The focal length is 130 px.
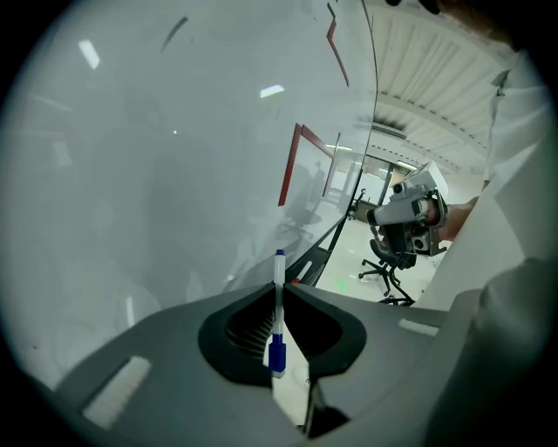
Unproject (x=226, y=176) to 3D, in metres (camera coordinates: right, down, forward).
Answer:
(-0.035, -0.028, 0.077)

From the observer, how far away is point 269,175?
0.358 ft

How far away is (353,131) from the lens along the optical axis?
0.925ft

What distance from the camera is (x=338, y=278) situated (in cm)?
152.9

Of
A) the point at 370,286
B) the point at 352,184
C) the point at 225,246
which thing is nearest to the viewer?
the point at 225,246

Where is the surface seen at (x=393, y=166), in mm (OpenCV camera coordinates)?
(4401, -2128, 3969)

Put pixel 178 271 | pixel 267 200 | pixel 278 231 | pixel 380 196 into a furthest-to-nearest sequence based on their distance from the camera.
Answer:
pixel 380 196 > pixel 278 231 > pixel 267 200 > pixel 178 271

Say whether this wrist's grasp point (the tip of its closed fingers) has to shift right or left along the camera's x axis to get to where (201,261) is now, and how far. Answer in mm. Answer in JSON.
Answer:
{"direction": "left", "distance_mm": 66}

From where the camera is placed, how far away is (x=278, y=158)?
10.9 cm

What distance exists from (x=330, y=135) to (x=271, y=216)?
6.31 inches

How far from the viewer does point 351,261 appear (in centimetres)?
195.1

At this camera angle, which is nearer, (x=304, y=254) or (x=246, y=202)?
(x=246, y=202)

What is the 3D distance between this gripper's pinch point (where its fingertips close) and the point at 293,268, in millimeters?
154

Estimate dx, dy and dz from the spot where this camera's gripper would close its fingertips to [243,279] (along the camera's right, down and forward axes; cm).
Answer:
(-5.0, 1.4, 2.9)

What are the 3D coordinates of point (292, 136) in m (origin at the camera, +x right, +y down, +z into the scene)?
(0.011, -0.079, 0.111)

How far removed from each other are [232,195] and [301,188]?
0.101 metres

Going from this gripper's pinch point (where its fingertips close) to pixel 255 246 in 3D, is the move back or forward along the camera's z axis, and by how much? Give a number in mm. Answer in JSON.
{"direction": "forward", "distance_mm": 23}

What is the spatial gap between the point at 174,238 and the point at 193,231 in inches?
0.47

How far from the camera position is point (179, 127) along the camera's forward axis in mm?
44

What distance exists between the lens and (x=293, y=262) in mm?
261

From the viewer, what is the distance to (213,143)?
61 millimetres

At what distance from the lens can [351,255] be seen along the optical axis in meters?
2.121

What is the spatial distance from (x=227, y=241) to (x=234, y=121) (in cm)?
8.4

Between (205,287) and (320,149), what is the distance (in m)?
0.209

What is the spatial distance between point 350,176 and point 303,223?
0.361 m

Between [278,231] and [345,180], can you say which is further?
[345,180]
